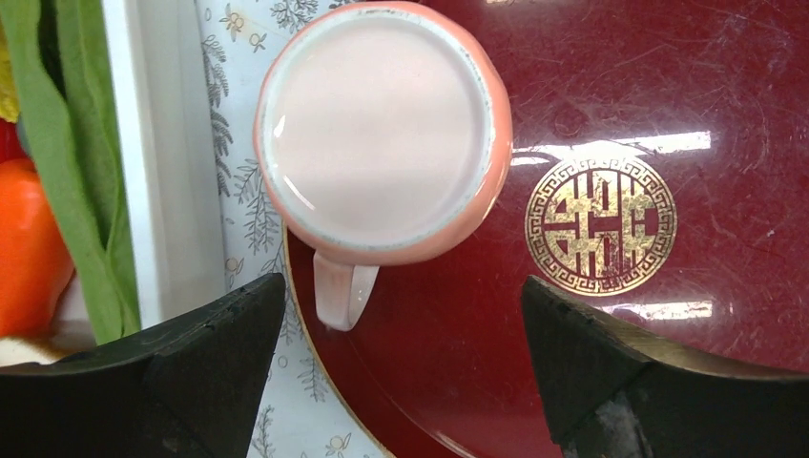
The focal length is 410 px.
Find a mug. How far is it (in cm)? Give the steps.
Pixel: (383, 124)
Edge pixels: (270, 199), (508, 101)
Size in pixels = √((508 − 270)² + (199 − 101)²) = 257 px
Physical size ≈ 7.8 cm
Distance from the camera = focal length × physical size ÷ size in pixels = 410 × 7.8 ÷ 257 = 12.4 cm
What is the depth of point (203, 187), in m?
0.20
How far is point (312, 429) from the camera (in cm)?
23.3
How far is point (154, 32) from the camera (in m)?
0.16
